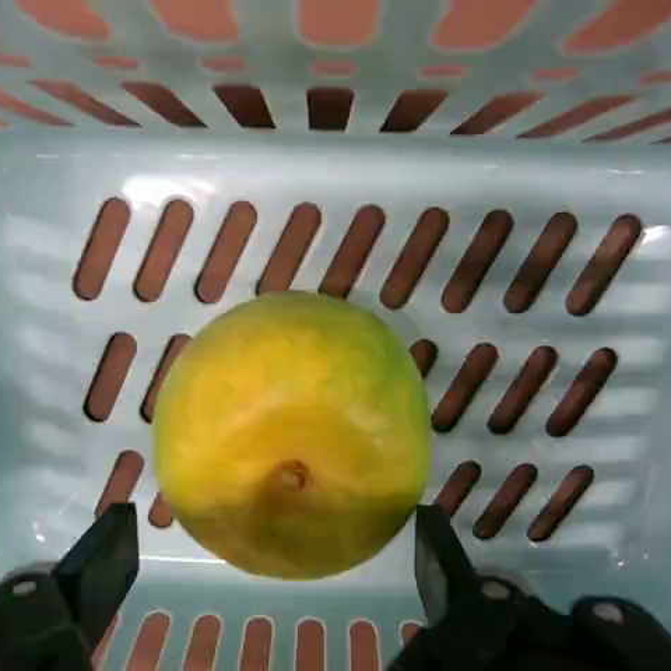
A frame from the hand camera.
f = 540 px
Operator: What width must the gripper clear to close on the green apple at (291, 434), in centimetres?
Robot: I'd put it at 7.4 cm.
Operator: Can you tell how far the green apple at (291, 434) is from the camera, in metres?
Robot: Approximately 0.128 m.
